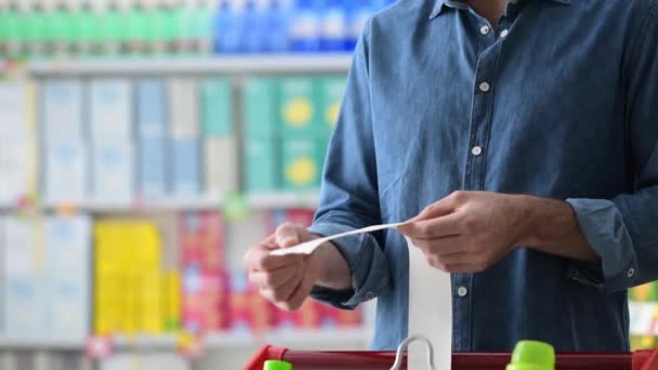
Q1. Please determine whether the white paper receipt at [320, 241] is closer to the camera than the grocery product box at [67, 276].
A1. yes

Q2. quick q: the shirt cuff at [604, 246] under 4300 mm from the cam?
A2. yes

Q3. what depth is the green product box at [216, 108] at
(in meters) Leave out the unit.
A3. 4.045

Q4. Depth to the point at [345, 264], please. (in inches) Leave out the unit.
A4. 87.7

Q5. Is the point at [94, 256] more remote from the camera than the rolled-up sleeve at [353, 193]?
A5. yes

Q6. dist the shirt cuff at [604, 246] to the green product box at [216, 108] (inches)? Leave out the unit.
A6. 81.8

